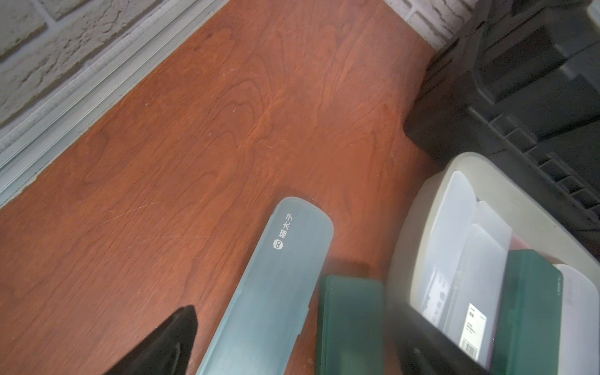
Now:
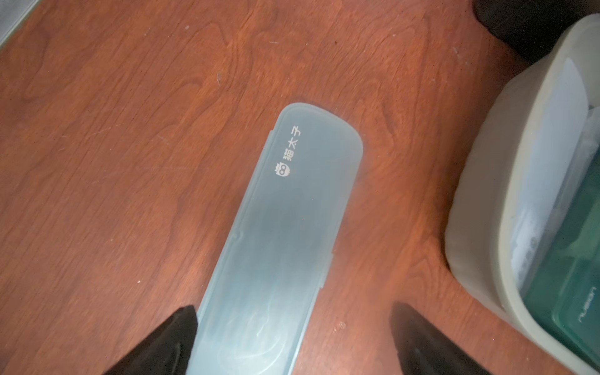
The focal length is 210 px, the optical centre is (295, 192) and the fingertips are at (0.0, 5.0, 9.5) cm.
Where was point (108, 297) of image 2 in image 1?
[131, 340]
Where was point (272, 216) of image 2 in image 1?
[267, 278]
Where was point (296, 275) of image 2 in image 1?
[280, 324]
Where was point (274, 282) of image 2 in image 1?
[264, 329]
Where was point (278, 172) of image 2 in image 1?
[275, 245]
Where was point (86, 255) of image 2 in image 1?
[117, 305]
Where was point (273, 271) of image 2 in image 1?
[264, 320]
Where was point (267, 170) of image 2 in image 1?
[267, 244]
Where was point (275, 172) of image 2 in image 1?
[273, 246]
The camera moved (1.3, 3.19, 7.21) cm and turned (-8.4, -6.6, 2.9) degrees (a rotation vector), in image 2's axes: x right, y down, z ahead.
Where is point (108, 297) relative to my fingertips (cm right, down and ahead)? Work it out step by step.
Match in image 1: (131, 340)
Lens distortion: small
Corrected for the turn = (131, 340) rotated by (8.4, 6.6, -2.9) degrees = (184, 296)
Shift in x = 184 - 108 = 76 px
Pixels from centre = 184 - 295 = -111 px
Depth = (focal length * move right - pixels from centre * move ahead) / shift = (210 * 1.3 - (-111) * 7.21) / 76 = (273 - (-800.31)) / 76 = 1073.31 / 76 = 14.1 cm
Right of the camera ≈ -12.6 cm
Down from the camera ≈ 6.6 cm
From the fingertips = (right, down, depth) - fingertips = (-12.6, 6.6, 14.1) - (0.0, 5.0, 9.5) = (-12.6, 1.6, 4.6) cm
Between the fingers? no
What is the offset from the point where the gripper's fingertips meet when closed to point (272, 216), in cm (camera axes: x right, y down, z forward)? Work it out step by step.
Match in image 1: (267, 278)
Lens distortion: small, but non-square pixels can throw off triangulation
Estimated depth ≈ 16.2 cm
Right of the camera ≈ -1.8 cm
Down from the camera ≈ 1.7 cm
From the fingertips = (right, down, depth) - fingertips = (-1.8, 1.7, 16.2) - (0.0, 5.0, 9.5) = (-1.8, -3.3, 6.7) cm
Between the fingers? no
